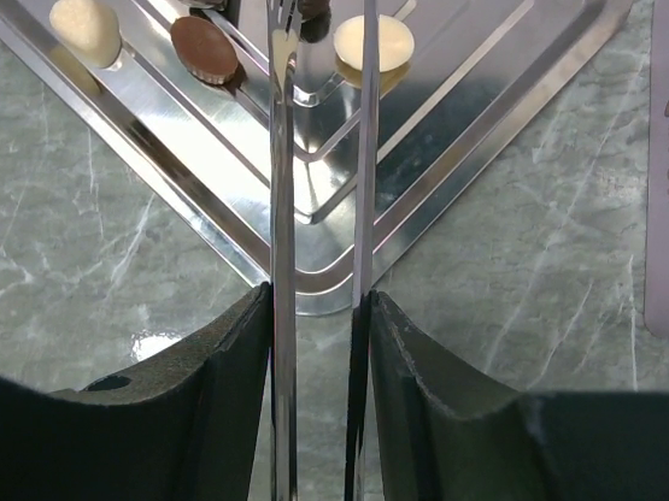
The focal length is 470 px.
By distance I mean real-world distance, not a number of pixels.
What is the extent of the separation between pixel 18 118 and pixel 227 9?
0.413 feet

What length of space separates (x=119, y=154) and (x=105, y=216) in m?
0.034

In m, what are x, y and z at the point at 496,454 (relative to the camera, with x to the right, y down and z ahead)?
(0.014, 0.018, 0.041)

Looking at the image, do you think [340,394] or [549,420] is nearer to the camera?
[549,420]

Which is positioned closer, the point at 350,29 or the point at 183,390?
the point at 183,390

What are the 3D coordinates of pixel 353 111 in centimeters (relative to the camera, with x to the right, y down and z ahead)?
(1.0, -7.4, 24.8)

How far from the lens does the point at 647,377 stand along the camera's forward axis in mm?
248

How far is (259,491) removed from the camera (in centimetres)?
24.9

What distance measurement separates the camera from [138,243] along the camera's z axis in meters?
0.250

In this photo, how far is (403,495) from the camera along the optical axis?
7.5 cm

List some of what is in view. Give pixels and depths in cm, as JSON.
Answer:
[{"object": "ridged tray", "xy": [498, 108], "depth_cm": 24.5}, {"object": "chocolate", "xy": [205, 48], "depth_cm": 23.1}]

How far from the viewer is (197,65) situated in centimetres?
23.1

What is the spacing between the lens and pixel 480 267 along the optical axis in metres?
0.249

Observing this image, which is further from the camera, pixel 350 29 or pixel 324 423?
pixel 324 423

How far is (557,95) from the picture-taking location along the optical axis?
249 millimetres

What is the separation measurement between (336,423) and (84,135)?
0.666 ft

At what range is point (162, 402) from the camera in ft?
0.205

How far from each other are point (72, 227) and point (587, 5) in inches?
11.75
